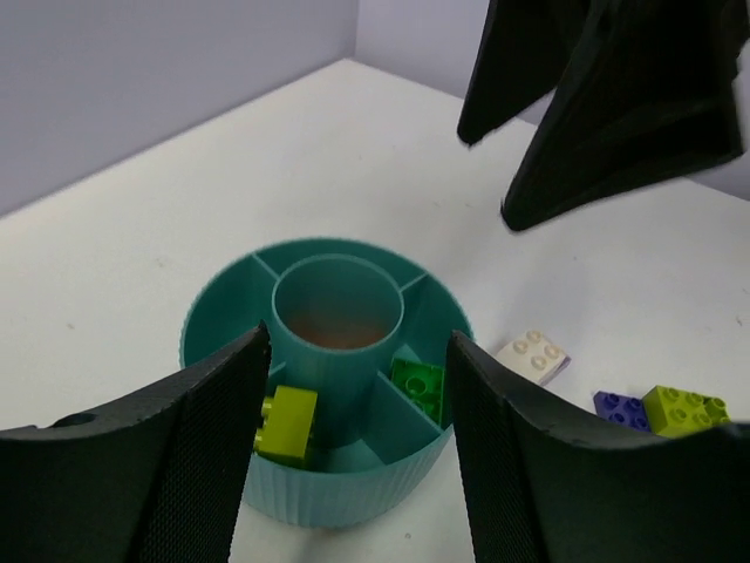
**Question:** How far forward of the tool tip is the teal bowl at (347,307), along the tool axis?
(A) 5.3 cm (B) 3.7 cm (C) 7.5 cm (D) 2.6 cm
**Answer:** (C)

**Question:** For the lime-green brick at (675,411), what's the left/right correction for the gripper?
(A) left by 20.8 cm (B) right by 20.8 cm
**Answer:** (B)

**Question:** sideways move needed to align with the teal bowl at (347,307)?
**Answer:** left by 1.0 cm

